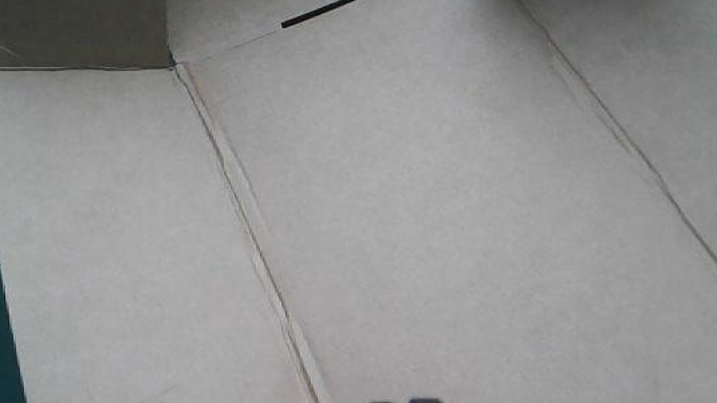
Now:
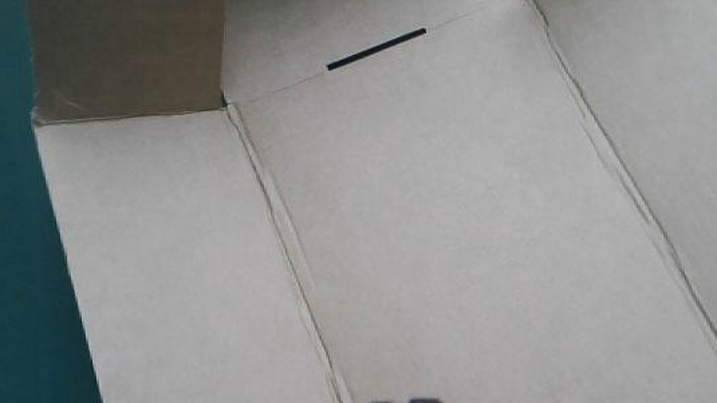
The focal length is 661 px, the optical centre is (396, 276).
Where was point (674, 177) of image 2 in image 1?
[651, 109]
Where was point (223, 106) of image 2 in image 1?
[171, 65]
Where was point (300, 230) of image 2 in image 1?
[253, 179]
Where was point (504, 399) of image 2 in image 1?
[483, 339]
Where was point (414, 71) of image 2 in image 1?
[374, 26]
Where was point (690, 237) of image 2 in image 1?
[674, 165]
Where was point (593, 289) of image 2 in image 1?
[574, 221]
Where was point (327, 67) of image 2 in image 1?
[282, 25]
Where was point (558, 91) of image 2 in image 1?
[523, 37]
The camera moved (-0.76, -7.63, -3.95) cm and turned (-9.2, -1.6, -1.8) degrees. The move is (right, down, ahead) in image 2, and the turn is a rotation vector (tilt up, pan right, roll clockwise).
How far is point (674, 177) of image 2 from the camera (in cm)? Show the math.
In image 1: (651, 109)
Lens distortion: small
Corrected for the turn = (651, 109) rotated by (9.2, 1.6, 1.8) degrees = (695, -3)
Shift in y = -3 − 177 = -180 px
Pixels from centre = -3 − 276 = -279 px
Depth = (focal length × move down − pixels from centre × move ahead) ÷ shift = (661 × (-7.63) − (-279) × (-3.95)) ÷ (-180) = (-5043.43 − 1102.05) ÷ (-180) = -6145.48 ÷ (-180) = 34.1 cm
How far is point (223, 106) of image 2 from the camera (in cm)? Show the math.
In image 1: (171, 65)
Lens distortion: small
Corrected for the turn = (171, 65) rotated by (9.2, 1.6, 1.8) degrees = (186, -64)
Shift in y = -64 − 106 = -170 px
Pixels from centre = -64 − 276 = -340 px
Depth = (focal length × move down − pixels from centre × move ahead) ÷ shift = (661 × (-7.63) − (-340) × (-3.95)) ÷ (-170) = (-5043.43 − 1343) ÷ (-170) = -6386.43 ÷ (-170) = 37.6 cm
